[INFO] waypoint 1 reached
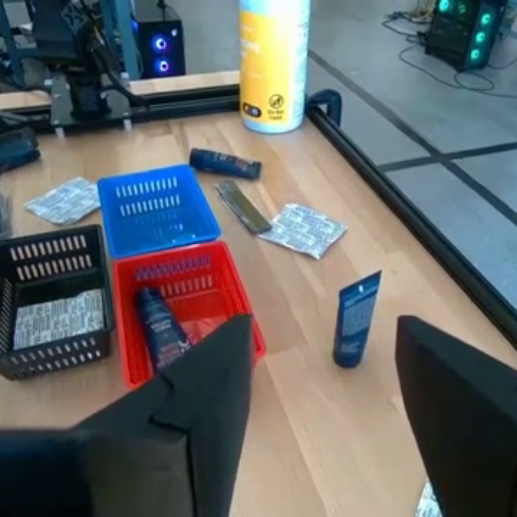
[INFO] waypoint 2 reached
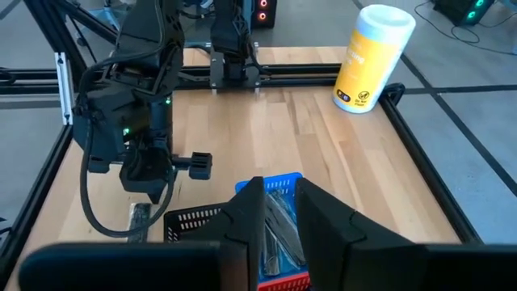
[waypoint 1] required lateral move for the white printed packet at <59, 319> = left
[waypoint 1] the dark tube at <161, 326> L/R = left
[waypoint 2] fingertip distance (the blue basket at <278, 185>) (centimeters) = 34.5
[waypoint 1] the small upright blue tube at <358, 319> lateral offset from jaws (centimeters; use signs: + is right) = 5.2
